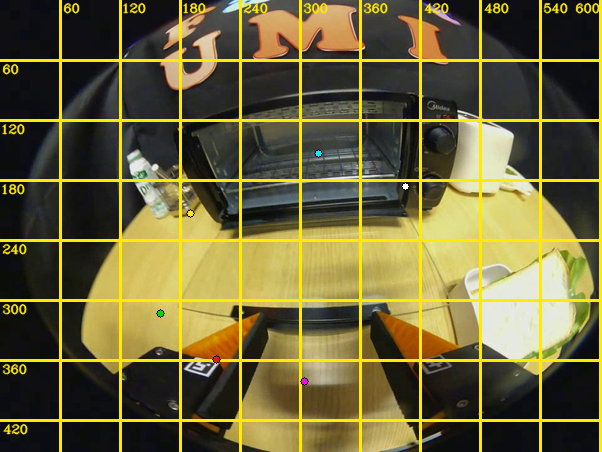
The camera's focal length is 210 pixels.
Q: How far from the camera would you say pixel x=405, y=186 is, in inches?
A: 8.5
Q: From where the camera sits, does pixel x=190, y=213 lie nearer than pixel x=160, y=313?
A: no
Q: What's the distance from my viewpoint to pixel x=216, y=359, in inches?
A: 3.0
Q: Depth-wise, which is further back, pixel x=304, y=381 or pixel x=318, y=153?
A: pixel x=318, y=153
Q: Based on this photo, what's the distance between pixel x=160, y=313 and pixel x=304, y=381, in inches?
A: 7.9
